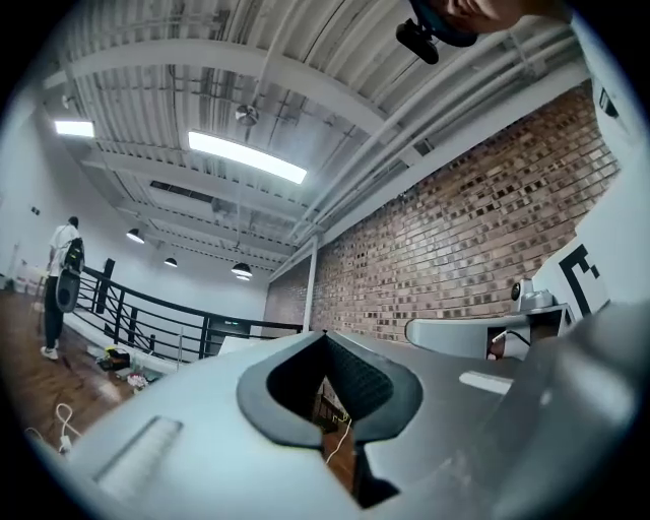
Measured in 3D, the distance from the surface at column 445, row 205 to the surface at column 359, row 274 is 1.12 metres.
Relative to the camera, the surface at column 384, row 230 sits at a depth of 1.56 metres.
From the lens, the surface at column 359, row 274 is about 1.75 metres away.
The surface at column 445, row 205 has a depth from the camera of 1.00 metres.
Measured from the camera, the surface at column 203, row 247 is 4.91 metres away.
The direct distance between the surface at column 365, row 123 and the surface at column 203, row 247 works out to 6.29 metres.
